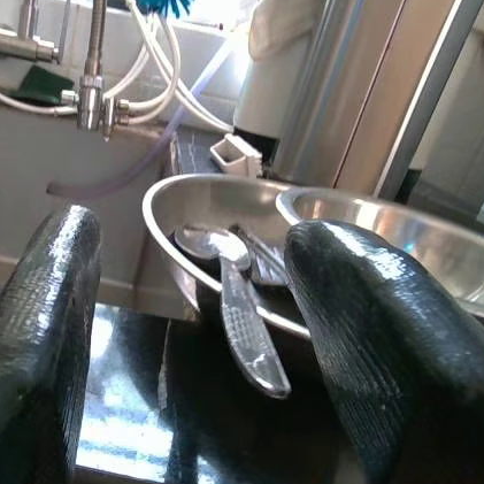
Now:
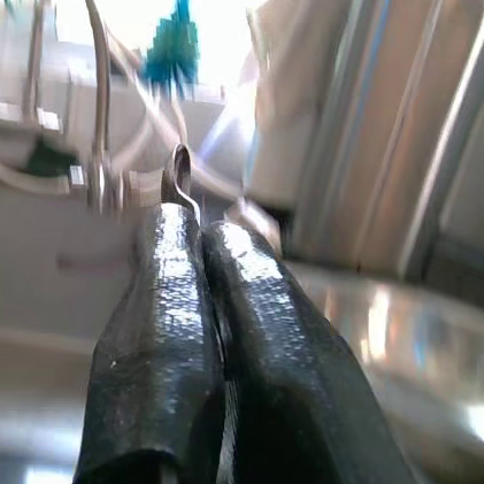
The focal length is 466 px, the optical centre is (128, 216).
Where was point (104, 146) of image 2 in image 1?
[96, 70]
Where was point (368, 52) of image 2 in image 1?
out of view
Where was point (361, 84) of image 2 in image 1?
[353, 11]
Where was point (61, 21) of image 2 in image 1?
out of view
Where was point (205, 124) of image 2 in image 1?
[200, 55]
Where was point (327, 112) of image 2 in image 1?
[317, 40]
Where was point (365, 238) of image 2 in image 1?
[341, 167]
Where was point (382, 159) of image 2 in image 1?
[365, 89]
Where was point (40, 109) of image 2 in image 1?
[36, 29]
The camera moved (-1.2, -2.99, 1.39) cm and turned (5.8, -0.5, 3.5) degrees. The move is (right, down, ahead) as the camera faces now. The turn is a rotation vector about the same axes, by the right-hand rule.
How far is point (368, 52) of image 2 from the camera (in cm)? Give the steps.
In image 1: out of view, so can't triangulate
Estimated depth ≈ 35.5 cm
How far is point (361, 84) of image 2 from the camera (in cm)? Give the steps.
In image 1: (353, 11)
Lens distortion: small
Corrected for the turn = (353, 11) rotated by (-5.8, 0.5, -3.5) degrees = (338, 52)
Disparity in y = 52 - 84 = -32 px
Pixels from centre = 52 - 216 = -164 px
Depth = (focal length · move down - pixels from centre · move ahead) / disparity = (466 · (-2.99) - (-164) · 1.39) / (-32) = (-1393.34 - (-227.96)) / (-32) = -1165.38 / (-32) = 36.4 cm
